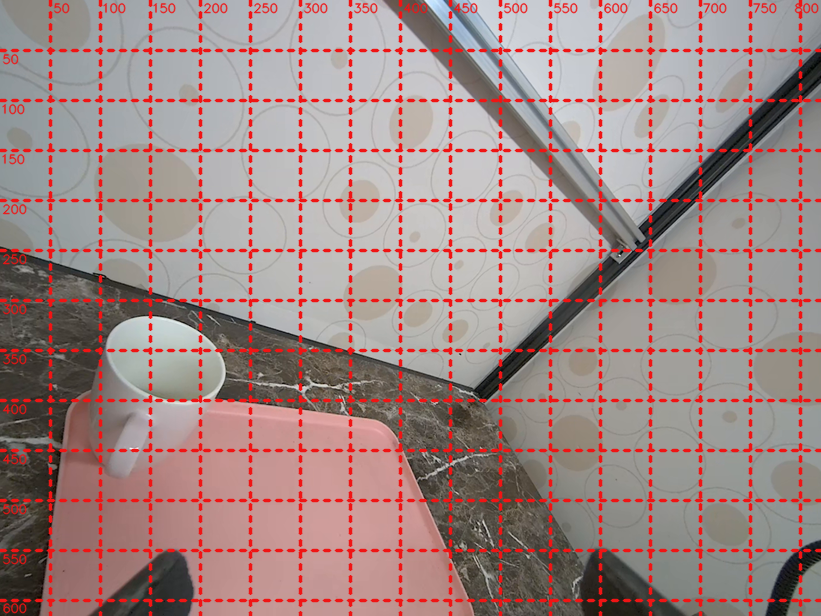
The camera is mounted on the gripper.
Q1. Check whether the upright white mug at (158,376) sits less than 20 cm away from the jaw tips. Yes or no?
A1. No.

